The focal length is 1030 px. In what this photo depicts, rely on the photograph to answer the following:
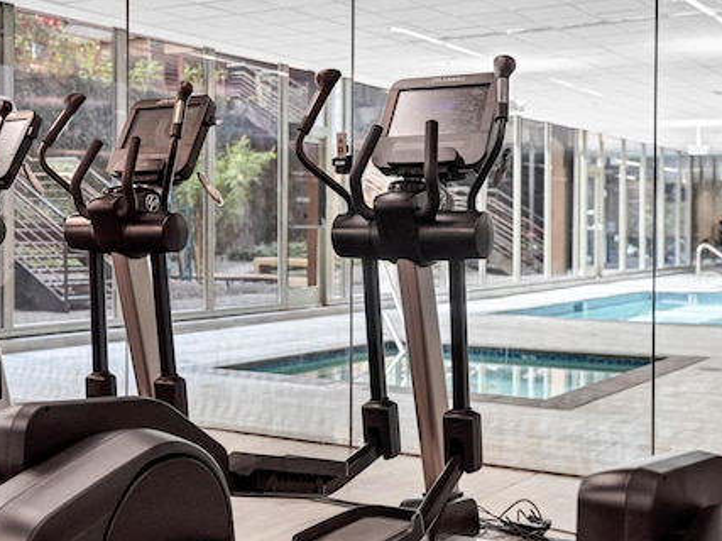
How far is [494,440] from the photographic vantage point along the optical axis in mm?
4954

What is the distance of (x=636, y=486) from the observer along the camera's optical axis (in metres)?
1.32

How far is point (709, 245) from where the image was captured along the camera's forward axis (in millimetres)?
4827

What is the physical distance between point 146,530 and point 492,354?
3.66 meters

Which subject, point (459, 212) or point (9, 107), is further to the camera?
point (9, 107)

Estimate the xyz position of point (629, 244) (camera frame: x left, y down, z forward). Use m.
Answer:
(-1.25, -0.12, 4.82)

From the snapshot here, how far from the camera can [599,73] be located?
490cm

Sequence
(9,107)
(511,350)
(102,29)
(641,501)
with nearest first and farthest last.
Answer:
(641,501), (9,107), (511,350), (102,29)

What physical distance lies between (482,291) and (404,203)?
1970 mm

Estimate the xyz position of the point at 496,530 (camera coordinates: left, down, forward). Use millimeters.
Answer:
(-486, 933, 3735)

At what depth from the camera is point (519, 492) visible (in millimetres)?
4260

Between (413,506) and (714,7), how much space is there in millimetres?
2512

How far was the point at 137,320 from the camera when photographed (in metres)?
3.94

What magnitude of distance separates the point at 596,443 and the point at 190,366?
97.5 inches

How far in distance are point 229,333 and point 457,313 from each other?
3063 millimetres

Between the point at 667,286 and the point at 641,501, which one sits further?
the point at 667,286

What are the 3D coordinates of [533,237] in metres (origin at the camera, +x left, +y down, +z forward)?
(-0.88, -0.17, 5.30)

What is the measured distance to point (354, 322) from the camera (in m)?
5.34

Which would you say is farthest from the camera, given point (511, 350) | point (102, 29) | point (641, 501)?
point (102, 29)

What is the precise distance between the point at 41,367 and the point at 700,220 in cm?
432

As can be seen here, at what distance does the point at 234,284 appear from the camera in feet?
19.9

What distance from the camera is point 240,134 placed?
6.02 metres
